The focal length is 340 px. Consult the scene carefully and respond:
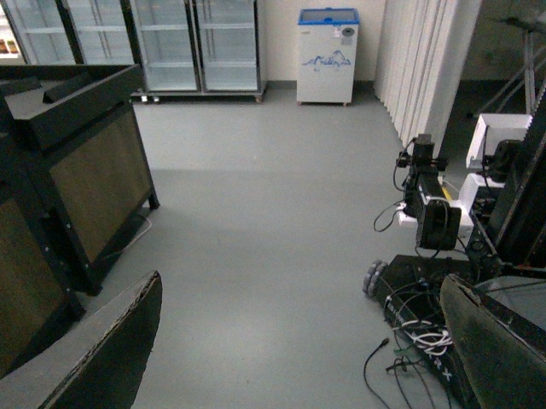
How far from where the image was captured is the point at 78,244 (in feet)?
3.839

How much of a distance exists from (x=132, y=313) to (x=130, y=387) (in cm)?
2.0

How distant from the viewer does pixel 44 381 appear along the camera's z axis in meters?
0.061

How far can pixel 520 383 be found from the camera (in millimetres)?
73

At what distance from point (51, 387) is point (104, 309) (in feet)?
0.073

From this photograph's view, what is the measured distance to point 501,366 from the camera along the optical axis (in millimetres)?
78

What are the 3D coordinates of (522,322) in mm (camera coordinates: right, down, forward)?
(58, 26, 78)

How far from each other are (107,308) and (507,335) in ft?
0.305

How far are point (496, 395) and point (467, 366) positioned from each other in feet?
0.033

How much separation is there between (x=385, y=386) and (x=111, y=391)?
99.0 centimetres

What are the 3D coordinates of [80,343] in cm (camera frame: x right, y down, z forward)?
(-4.0, 2.8, 7.0)

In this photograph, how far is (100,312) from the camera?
0.080m

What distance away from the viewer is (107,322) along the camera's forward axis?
0.248ft

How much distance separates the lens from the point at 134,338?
3.26 inches

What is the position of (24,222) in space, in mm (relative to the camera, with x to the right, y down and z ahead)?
(-707, 41, 955)

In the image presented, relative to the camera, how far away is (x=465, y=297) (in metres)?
0.089

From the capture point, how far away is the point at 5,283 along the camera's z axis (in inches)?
35.54
